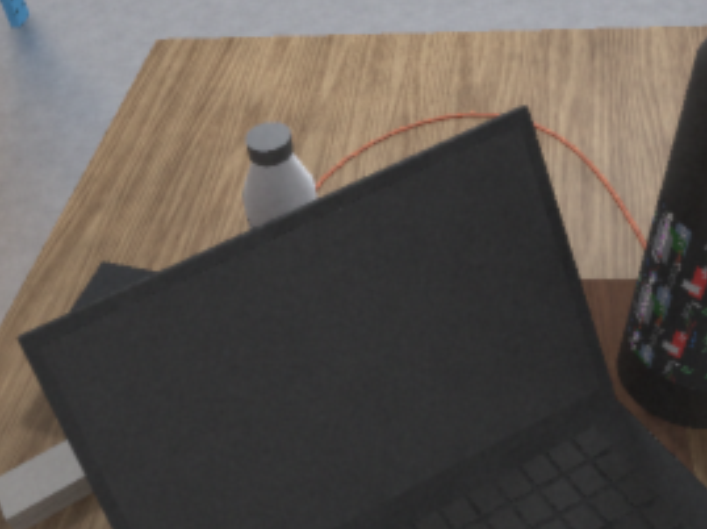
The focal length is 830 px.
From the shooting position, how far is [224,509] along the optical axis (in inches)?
18.29

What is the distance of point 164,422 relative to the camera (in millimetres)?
445

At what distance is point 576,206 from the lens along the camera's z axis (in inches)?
27.34

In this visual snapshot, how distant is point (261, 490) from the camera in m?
0.472

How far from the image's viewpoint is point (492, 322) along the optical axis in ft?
1.688

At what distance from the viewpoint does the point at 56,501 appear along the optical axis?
524 millimetres

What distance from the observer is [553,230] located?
20.56 inches

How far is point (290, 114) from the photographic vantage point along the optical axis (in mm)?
813

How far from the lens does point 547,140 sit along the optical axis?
75.2 centimetres
